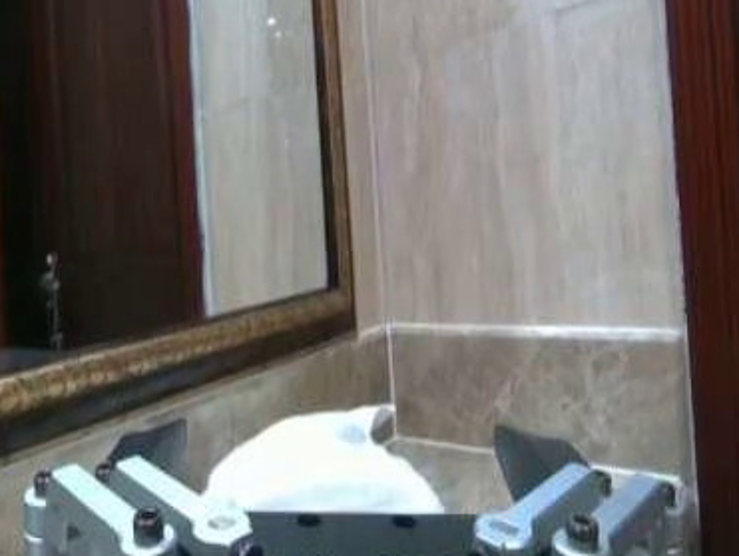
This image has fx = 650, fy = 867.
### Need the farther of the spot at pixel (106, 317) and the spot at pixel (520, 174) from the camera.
I'd go with the spot at pixel (106, 317).

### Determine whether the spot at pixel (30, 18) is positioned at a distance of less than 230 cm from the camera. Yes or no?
yes

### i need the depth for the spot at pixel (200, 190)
The depth is 116.7 cm.

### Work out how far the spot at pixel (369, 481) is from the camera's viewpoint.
45.7 cm or so.

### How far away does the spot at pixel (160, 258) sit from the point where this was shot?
132.6 cm or so.

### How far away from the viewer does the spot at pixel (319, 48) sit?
86.2 cm or so.

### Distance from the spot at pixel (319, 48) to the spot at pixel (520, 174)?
Around 29.6 cm, point to point.

